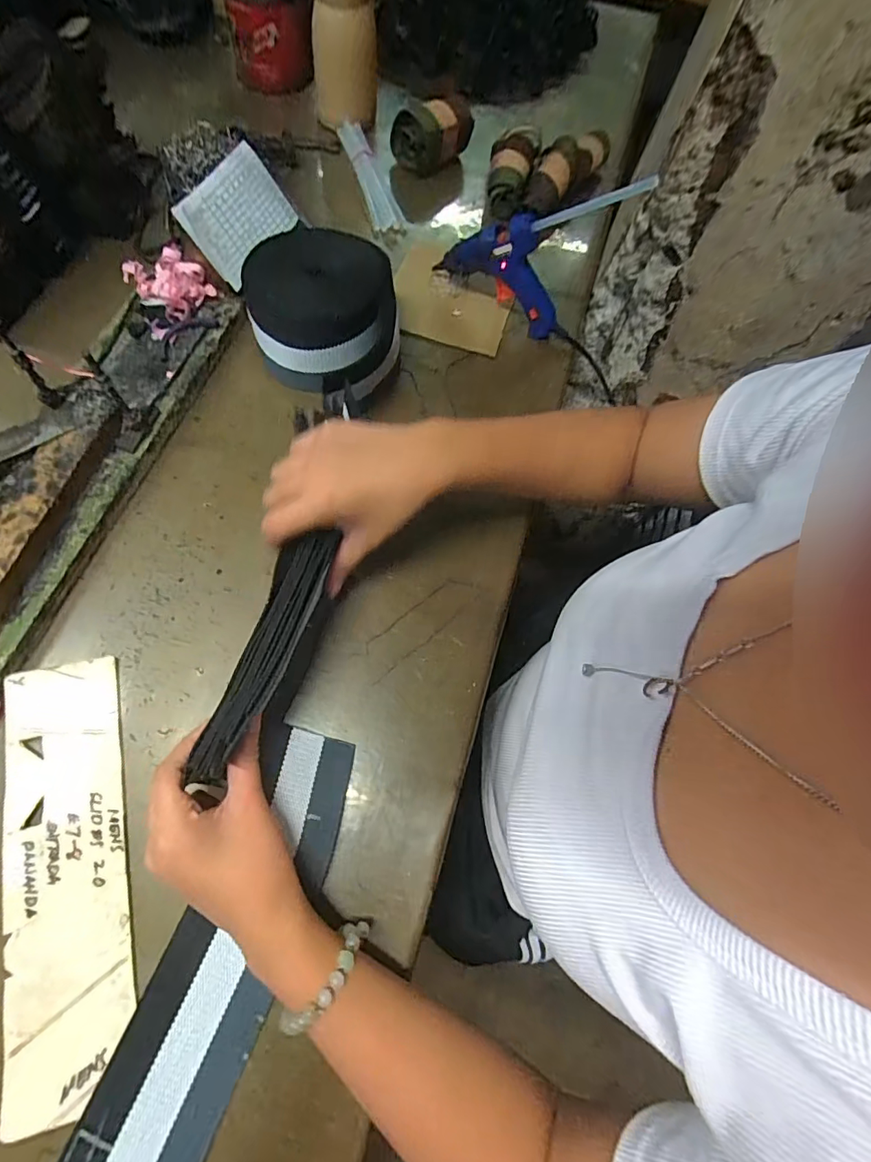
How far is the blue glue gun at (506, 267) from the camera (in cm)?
47.4
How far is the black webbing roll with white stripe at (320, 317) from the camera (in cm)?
44.9
